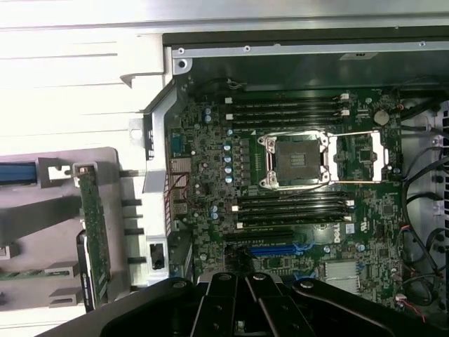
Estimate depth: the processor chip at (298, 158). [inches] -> Around 14.2 in
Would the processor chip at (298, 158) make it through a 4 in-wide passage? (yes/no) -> Yes
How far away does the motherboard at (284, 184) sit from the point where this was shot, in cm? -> Around 36.1 cm
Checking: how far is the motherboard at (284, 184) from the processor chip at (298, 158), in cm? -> Around 3.8 cm
